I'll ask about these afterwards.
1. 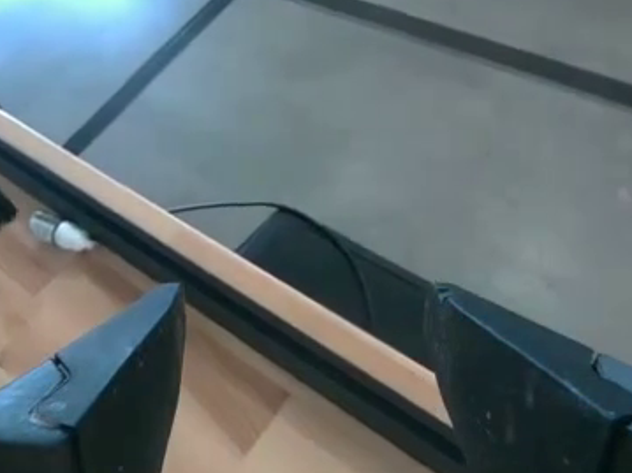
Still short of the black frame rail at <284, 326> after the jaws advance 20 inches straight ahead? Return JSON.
{"value": false}
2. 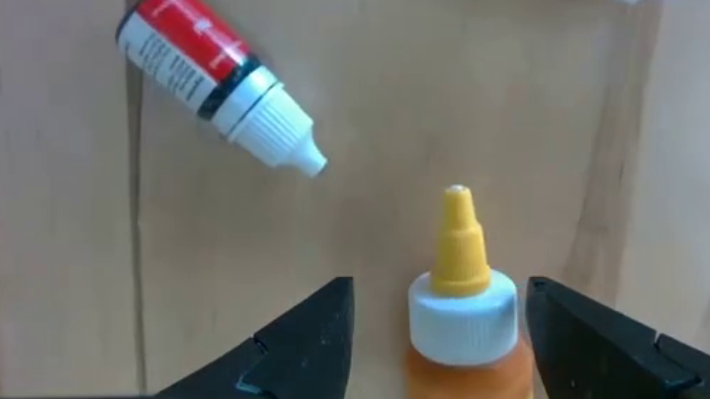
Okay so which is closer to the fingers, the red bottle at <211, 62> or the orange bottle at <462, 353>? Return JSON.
{"value": "orange bottle"}
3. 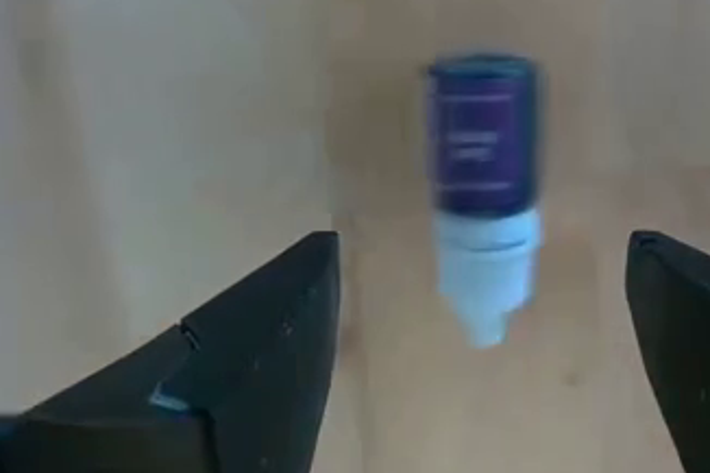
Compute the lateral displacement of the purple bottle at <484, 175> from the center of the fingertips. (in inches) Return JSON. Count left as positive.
{"left_in": 0.1}
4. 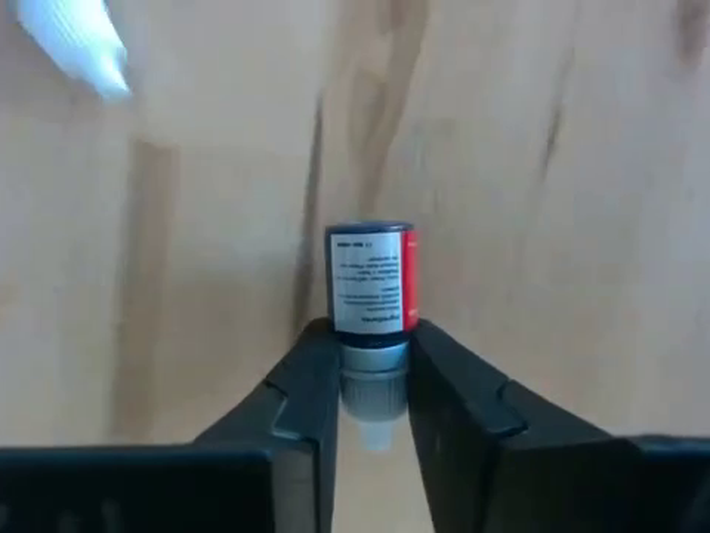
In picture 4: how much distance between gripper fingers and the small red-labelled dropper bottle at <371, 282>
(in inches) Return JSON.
{"value_in": 0.9}
